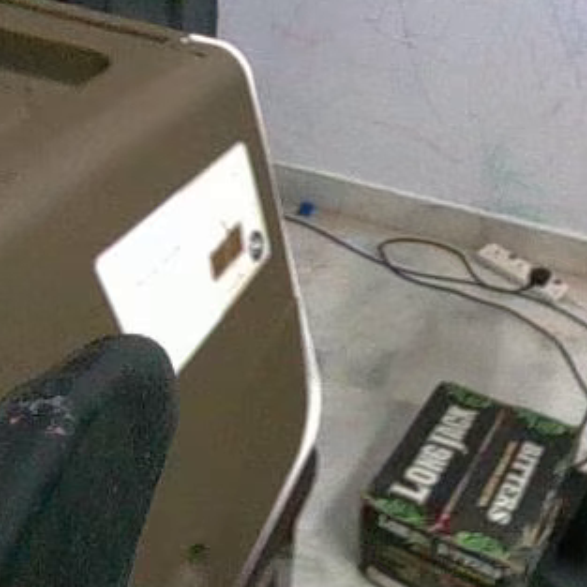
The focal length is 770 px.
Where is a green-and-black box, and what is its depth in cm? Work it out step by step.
Pixel: (466, 501)
Edge pixels: (391, 457), (544, 545)
Span in the image = √((544 − 391)² + (545 − 457)²) = 177 px
True span ≈ 19.4 cm
Depth = focal length × true span / span in the image = 770 × 19.4 / 177 = 84.4 cm
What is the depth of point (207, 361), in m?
0.274
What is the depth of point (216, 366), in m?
0.280
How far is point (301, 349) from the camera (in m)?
0.361
